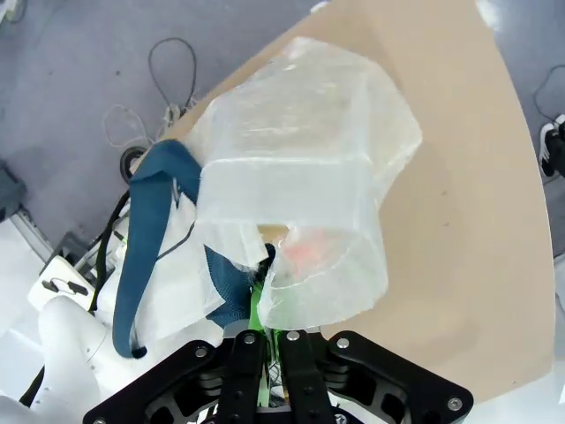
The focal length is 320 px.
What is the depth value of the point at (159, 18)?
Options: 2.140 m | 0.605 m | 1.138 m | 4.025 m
1.138 m
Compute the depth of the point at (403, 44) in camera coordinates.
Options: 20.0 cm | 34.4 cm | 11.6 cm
34.4 cm
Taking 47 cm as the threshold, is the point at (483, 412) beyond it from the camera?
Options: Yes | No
Yes
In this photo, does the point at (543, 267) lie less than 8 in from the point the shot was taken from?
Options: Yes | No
No
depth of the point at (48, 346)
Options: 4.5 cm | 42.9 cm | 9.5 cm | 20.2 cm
42.9 cm
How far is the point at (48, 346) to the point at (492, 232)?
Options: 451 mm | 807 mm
807 mm
